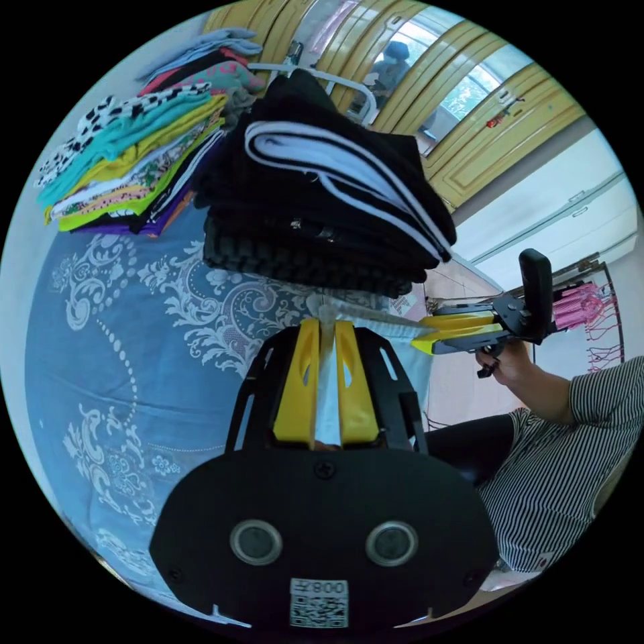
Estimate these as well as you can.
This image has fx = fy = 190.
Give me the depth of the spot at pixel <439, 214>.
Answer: ~271 millimetres
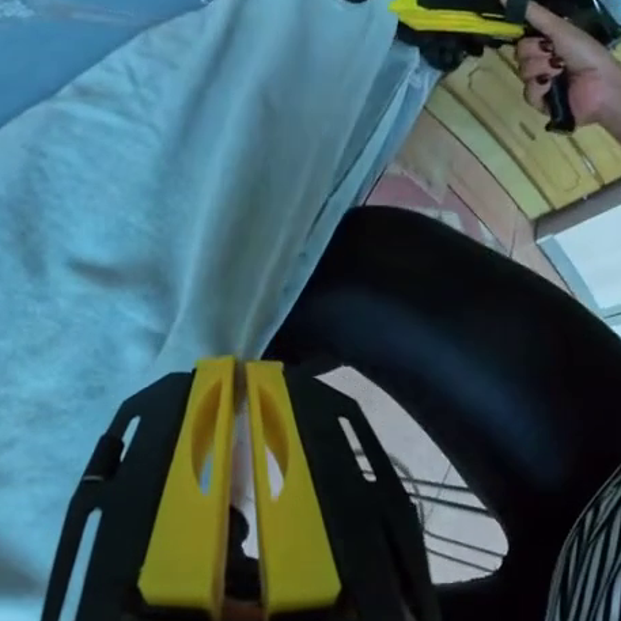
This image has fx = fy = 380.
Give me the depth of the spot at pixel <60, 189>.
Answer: ~283 millimetres
